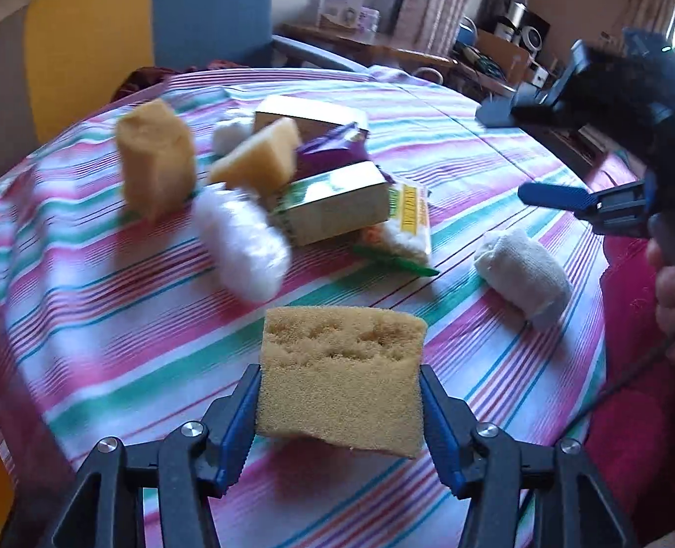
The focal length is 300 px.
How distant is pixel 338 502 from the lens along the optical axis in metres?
0.106

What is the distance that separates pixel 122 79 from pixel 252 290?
0.847m

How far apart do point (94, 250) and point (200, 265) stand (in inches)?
3.48

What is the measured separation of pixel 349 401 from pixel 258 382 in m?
0.035

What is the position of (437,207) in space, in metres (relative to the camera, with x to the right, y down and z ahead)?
(0.090, -0.061, 0.261)

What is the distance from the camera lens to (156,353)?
13.4 cm

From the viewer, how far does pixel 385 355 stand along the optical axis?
116 millimetres

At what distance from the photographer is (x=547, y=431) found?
137 mm

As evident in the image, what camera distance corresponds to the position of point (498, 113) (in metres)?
0.118

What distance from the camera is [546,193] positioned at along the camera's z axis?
0.171 meters

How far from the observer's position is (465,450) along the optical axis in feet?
0.214

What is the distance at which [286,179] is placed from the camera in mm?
183

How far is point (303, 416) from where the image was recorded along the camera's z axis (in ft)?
0.334

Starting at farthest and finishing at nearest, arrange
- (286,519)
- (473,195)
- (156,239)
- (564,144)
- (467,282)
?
1. (564,144)
2. (473,195)
3. (467,282)
4. (156,239)
5. (286,519)

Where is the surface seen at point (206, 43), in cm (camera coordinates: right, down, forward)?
(-36.9, -66.0, 61.5)

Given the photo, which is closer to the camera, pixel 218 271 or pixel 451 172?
pixel 218 271

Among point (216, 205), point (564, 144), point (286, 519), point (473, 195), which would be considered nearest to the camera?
point (286, 519)

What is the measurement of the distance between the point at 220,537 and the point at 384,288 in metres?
0.166

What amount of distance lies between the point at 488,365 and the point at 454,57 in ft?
6.028

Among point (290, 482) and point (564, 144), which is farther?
point (564, 144)

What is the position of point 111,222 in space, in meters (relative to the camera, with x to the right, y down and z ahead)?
(-0.172, -0.042, 0.183)

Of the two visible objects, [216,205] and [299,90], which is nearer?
[216,205]

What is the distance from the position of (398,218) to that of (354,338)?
11.2 cm
